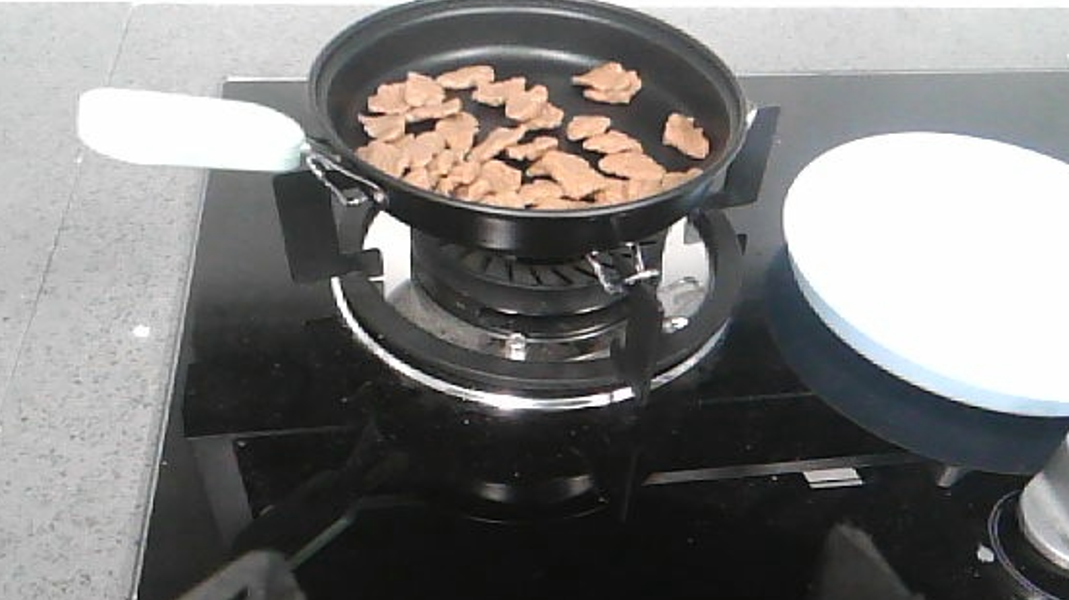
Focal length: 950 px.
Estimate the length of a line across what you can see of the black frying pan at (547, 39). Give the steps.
Real size ≈ 15.9 cm
Edges: (311, 93), (737, 154)
Apparent size = sqrt((737 - 311)^2 + (154 - 93)^2) = 430 px
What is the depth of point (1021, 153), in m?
0.476
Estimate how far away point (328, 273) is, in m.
0.390
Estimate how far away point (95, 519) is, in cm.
32.7
